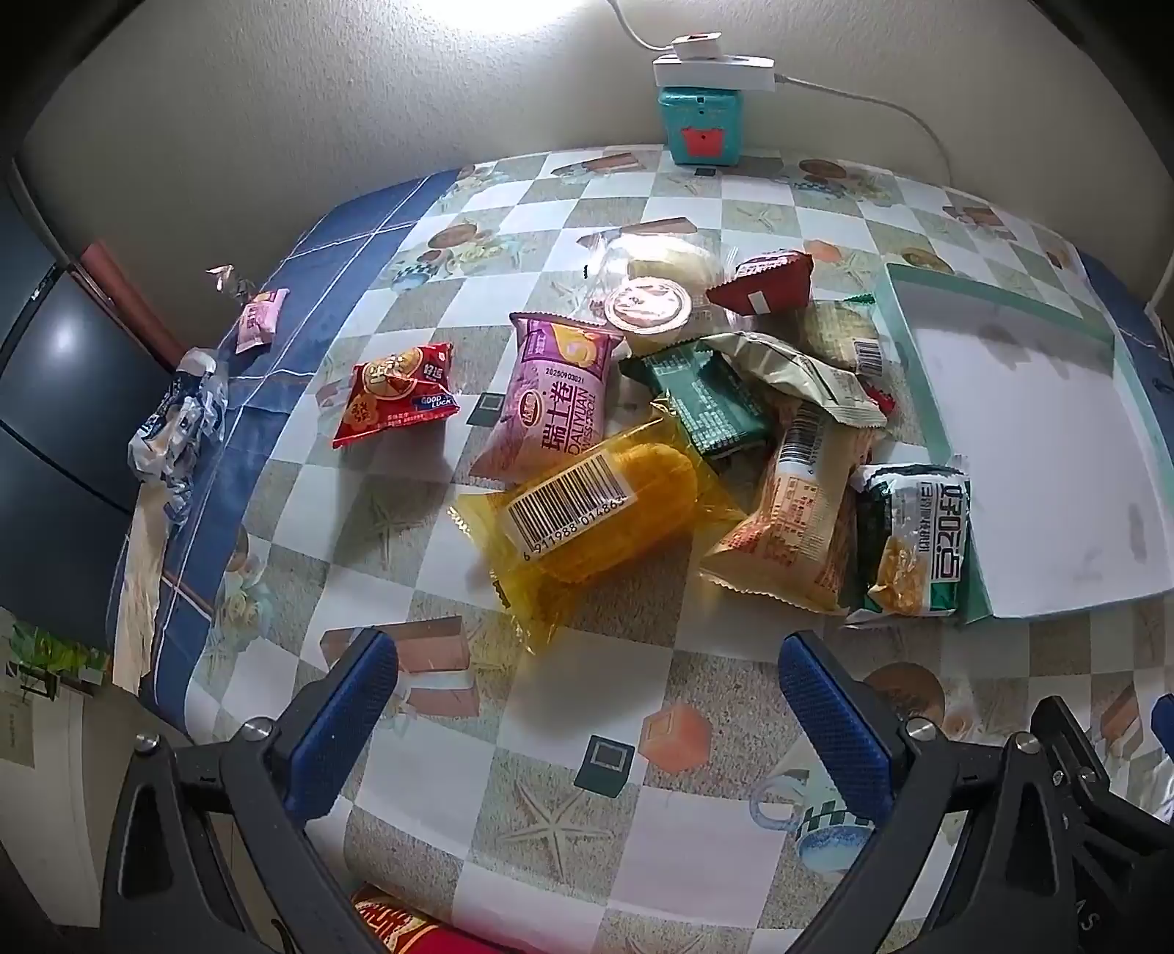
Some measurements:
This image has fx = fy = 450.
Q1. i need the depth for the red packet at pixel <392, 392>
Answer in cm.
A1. From the viewpoint of this photo, the red packet at pixel <392, 392> is 23.0 centimeters away.

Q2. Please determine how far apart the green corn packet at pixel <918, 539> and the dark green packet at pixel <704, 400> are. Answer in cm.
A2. The vector from the green corn packet at pixel <918, 539> to the dark green packet at pixel <704, 400> has a length of 11.7 centimeters.

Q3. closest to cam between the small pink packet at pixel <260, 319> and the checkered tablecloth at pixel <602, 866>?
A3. Of the small pink packet at pixel <260, 319> and the checkered tablecloth at pixel <602, 866>, nearest the camera position is the checkered tablecloth.

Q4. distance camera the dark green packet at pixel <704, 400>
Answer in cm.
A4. The distance between the lens and the dark green packet at pixel <704, 400> is 20.6 centimeters.

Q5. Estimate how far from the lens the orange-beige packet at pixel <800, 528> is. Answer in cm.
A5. In this image, the depth of the orange-beige packet at pixel <800, 528> is roughly 16.2 centimeters.

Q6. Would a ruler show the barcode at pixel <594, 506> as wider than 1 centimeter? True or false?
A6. true

